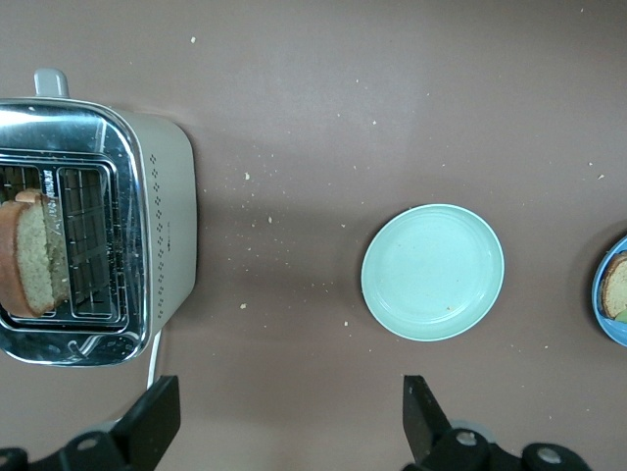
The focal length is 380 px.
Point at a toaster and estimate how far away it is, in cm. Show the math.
Location: (116, 167)
Edge pixels: (98, 104), (98, 365)
Size in pixels = 365 − 104 = 261 px
Physical size ≈ 24.2 cm
Distance = focal length × physical size ÷ size in pixels = 380 × 24.2 ÷ 261 = 35.2 cm
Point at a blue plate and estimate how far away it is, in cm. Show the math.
Location: (434, 265)
Edge pixels: (361, 272), (503, 272)
Size in pixels = 503 − 361 = 142 px
Physical size ≈ 19.8 cm
Distance = focal length × physical size ÷ size in pixels = 380 × 19.8 ÷ 142 = 53.0 cm
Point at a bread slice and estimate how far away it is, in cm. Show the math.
Location: (33, 265)
Edge pixels: (34, 191), (34, 316)
Size in pixels = 316 − 191 = 125 px
Physical size ≈ 10.5 cm
Distance = focal length × physical size ÷ size in pixels = 380 × 10.5 ÷ 125 = 31.9 cm
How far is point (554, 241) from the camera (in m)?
0.54
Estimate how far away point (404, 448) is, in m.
0.61
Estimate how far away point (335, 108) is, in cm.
49.1
